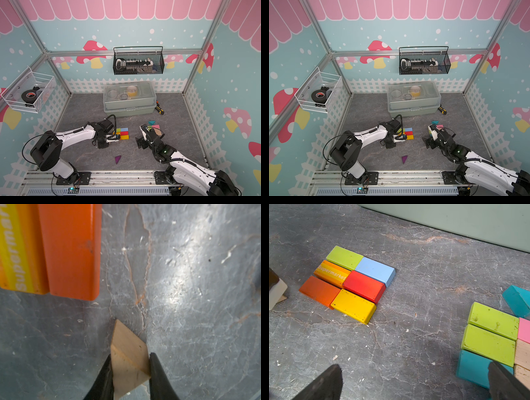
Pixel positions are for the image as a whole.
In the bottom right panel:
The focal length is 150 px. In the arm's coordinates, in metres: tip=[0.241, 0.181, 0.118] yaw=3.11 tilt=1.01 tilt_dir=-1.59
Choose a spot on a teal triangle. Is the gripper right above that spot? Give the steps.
Teal triangle: at (526, 302)
Spot straight below the gripper: (416, 383)
Offset right in the picture ≈ 0.145 m
Offset up in the picture ≈ 0.086 m
Picture right, in the arm's axes = (cos(yaw), sin(yaw)) = (cos(3.11), sin(3.11)) = (-1.000, 0.032)
Picture up, in the arm's axes = (-sin(yaw), cos(yaw)) = (-0.032, -1.000)
Move = offset right × picture right + offset up × picture up = 0.145 × (-1.000, 0.032) + 0.086 × (-0.032, -1.000) = (-0.148, -0.081) m
Target = tip + move = (0.241, 0.181) + (-0.148, -0.081) = (0.093, 0.100) m
Length of the move = √((-0.148)² + (-0.081)²) = 0.169 m
Lined up (within 0.02 m)? 0.169 ≥ 0.02, so no
